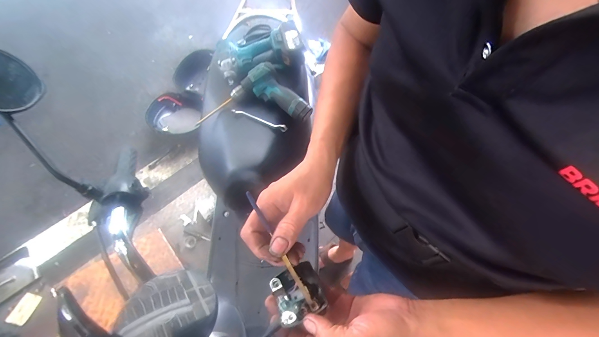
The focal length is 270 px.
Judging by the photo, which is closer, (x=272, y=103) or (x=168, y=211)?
(x=272, y=103)

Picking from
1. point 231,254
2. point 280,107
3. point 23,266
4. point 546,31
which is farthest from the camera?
point 23,266

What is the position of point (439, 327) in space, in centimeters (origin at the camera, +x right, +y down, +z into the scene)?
(13.9, 15.8, 27.2)

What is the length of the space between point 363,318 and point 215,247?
0.828 m

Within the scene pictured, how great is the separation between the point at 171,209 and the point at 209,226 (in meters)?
0.214

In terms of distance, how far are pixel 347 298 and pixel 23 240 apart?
178.7cm

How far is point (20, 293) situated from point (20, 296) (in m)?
0.015

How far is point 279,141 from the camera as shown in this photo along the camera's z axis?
0.738 metres

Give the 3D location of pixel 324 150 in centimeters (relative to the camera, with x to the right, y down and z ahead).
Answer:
(3.0, -2.1, 33.1)

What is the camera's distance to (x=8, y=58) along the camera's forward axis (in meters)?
0.397

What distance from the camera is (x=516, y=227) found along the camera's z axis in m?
0.195

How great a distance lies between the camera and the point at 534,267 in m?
0.198

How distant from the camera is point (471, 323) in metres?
0.272

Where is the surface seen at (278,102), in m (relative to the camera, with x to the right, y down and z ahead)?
(-0.056, -0.179, 0.746)

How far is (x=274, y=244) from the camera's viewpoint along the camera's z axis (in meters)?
0.280

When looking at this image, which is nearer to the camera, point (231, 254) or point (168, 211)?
point (231, 254)

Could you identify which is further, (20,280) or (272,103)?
(20,280)

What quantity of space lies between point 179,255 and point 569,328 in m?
1.310

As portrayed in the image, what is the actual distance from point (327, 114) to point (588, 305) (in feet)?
1.055

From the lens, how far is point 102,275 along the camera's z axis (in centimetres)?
112.9

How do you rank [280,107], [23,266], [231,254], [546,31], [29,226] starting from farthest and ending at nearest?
[29,226] > [23,266] > [231,254] > [280,107] > [546,31]

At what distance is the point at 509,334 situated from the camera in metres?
0.262

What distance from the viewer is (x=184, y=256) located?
1.262 meters
